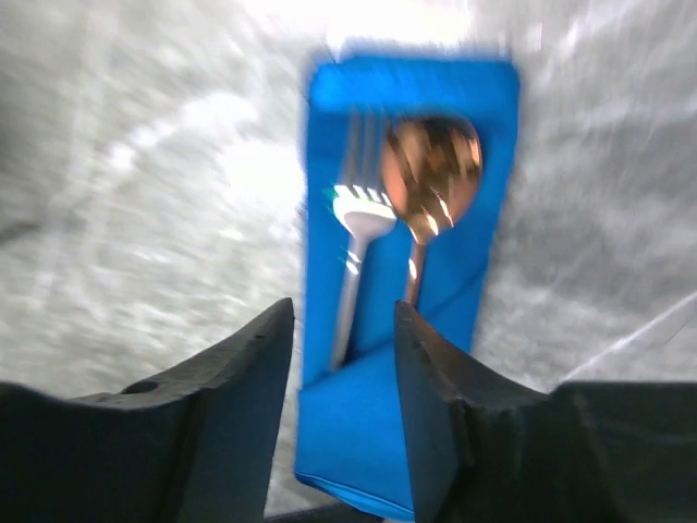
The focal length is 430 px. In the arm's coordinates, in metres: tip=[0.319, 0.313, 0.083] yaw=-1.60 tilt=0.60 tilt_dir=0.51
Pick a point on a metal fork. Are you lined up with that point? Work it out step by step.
Metal fork: pixel (364, 211)
Spot straight below the gripper: (385, 259)
Error right in the image ≈ -0.010 m
Error up in the image ≈ 0.022 m
Image right, in the arm's axes = (cos(yaw), sin(yaw)) = (cos(-1.60), sin(-1.60)) = (-0.029, -1.000)
Image up, in the arm's axes = (-sin(yaw), cos(yaw)) = (1.000, -0.029)
Move = error right × image right + error up × image up = -0.010 × (-0.029, -1.000) + 0.022 × (1.000, -0.029) = (0.022, 0.009) m
Target = tip + move = (0.319, 0.313) + (0.022, 0.009) = (0.341, 0.322) m
Length of the move = √(0.022² + 0.009²) = 0.024 m
Lined up (within 0.02 m)? 0.024 ≥ 0.02, so no
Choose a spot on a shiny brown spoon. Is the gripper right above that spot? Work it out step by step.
Shiny brown spoon: pixel (431, 157)
Spot straight below the gripper: (385, 259)
Error right in the image ≈ 0.021 m
Error up in the image ≈ 0.048 m
Image right, in the arm's axes = (cos(yaw), sin(yaw)) = (cos(-1.60), sin(-1.60)) = (-0.029, -1.000)
Image up, in the arm's axes = (-sin(yaw), cos(yaw)) = (1.000, -0.029)
Move = error right × image right + error up × image up = 0.021 × (-0.029, -1.000) + 0.048 × (1.000, -0.029) = (0.047, -0.022) m
Target = tip + move = (0.319, 0.313) + (0.047, -0.022) = (0.366, 0.291) m
Length of the move = √(0.047² + (-0.022)²) = 0.052 m
Lined up (within 0.02 m)? 0.052 ≥ 0.02, so no
